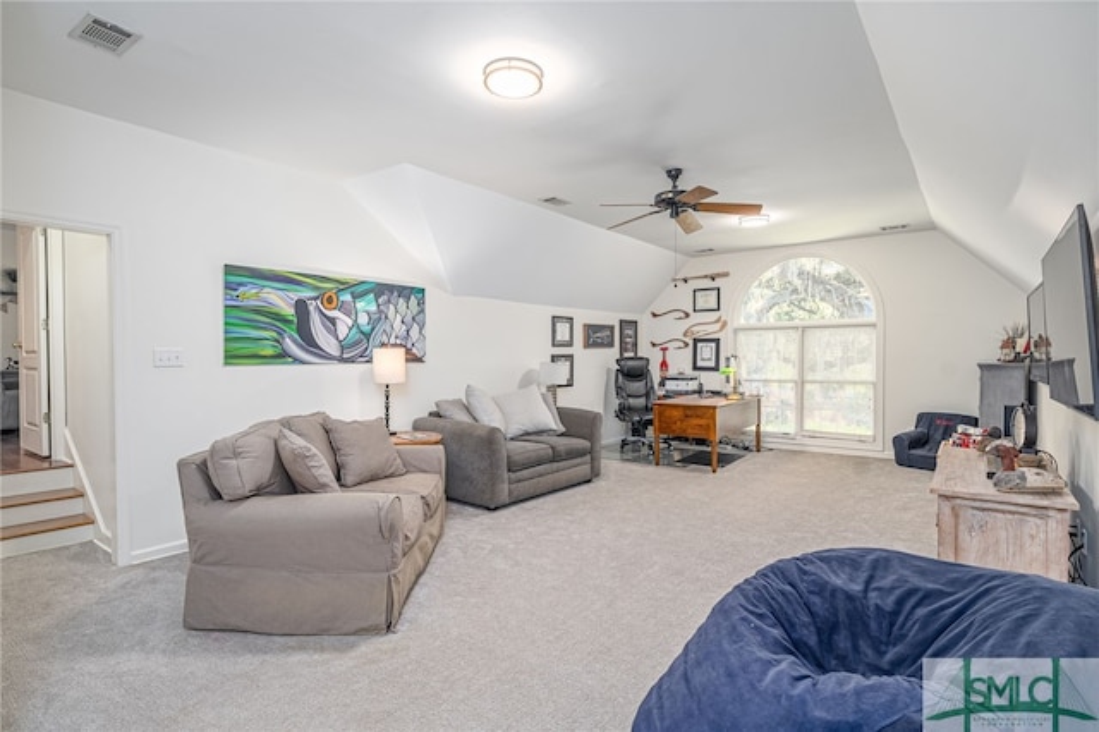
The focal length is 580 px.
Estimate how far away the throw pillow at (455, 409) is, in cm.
505.5
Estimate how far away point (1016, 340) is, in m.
5.590
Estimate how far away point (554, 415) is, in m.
5.611
